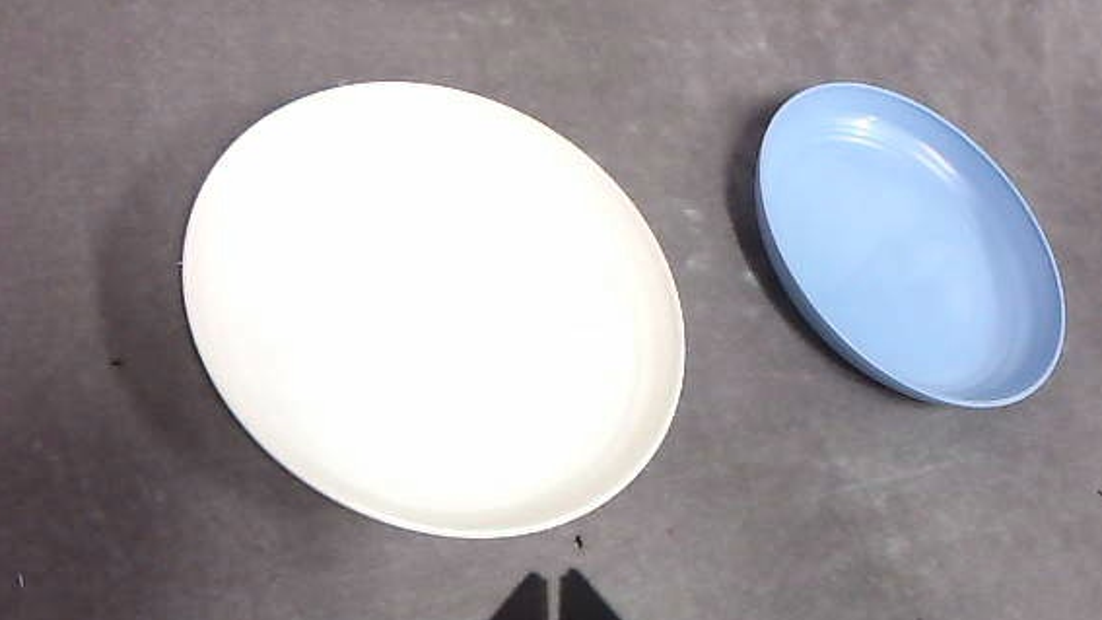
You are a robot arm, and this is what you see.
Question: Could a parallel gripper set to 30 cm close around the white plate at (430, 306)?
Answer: yes

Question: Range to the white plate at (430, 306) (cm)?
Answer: 37.6 cm

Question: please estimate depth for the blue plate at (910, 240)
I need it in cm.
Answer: 51.5 cm

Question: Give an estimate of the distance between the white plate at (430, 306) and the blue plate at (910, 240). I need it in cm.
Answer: 29.9 cm

